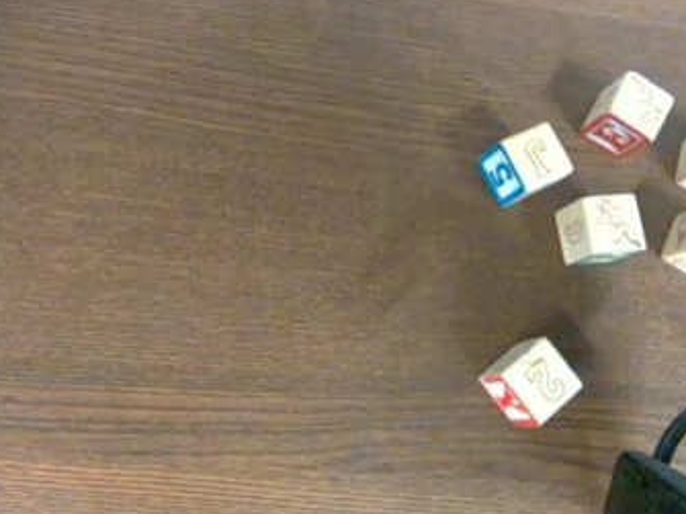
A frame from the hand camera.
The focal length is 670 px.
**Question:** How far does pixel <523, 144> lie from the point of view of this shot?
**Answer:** about 13.9 in

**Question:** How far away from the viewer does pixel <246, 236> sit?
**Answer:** about 13.5 in

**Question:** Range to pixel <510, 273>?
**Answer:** about 14.6 in

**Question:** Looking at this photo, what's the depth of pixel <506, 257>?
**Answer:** about 14.6 in

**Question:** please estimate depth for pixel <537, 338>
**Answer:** about 13.4 in

